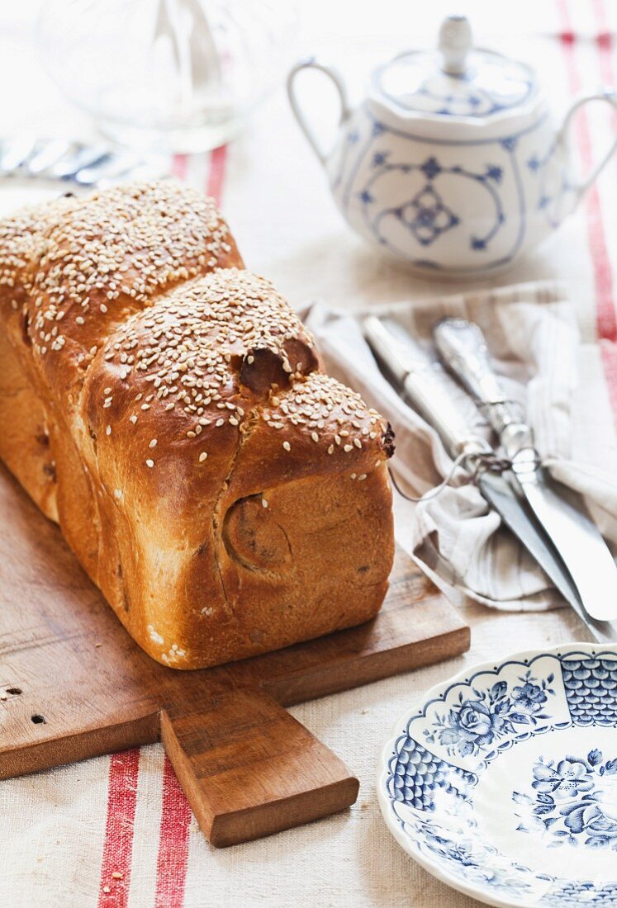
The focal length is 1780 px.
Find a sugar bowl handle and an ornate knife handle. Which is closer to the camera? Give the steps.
Sugar bowl handle: at (299, 110), depth ≈ 92.5 cm
Ornate knife handle: at (481, 380), depth ≈ 83.2 cm
Compare the depths: 83.2 < 92.5
Closer: ornate knife handle
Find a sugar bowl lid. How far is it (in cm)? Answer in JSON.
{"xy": [454, 79], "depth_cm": 87.8}
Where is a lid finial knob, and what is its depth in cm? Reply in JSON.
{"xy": [454, 44], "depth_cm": 87.0}
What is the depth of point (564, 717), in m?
0.68
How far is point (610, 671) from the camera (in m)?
0.68
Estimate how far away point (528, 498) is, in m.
0.76
